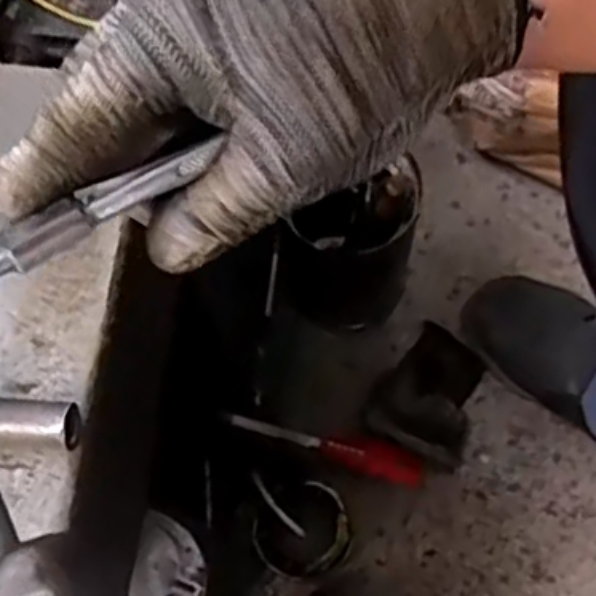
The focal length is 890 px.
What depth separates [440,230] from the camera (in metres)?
0.92

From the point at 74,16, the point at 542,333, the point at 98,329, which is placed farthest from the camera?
the point at 542,333

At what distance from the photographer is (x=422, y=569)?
0.78 metres

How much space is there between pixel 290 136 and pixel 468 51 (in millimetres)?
63

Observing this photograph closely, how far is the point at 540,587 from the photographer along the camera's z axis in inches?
30.34

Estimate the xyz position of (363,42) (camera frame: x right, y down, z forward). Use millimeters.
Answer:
(19, -71, 269)

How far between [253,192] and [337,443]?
552 millimetres

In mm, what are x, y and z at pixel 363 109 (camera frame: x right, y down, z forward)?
(20, -53, 273)

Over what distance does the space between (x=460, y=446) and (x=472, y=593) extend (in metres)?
0.13

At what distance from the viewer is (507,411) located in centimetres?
83.6

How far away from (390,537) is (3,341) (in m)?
0.48

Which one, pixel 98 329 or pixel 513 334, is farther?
pixel 513 334

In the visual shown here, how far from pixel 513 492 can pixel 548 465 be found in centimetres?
4.3

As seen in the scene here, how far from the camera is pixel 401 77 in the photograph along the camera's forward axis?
27.5 cm

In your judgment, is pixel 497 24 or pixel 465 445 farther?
pixel 465 445

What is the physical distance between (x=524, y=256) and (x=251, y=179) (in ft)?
2.18

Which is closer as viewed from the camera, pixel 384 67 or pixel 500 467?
pixel 384 67

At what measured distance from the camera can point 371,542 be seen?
79.2 cm

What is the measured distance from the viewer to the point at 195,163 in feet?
0.94

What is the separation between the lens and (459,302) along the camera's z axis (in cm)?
88.2

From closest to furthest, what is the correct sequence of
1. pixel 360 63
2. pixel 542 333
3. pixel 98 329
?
pixel 360 63 < pixel 98 329 < pixel 542 333

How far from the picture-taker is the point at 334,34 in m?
0.27

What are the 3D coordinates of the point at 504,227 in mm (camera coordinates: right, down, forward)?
(207, -67, 910)
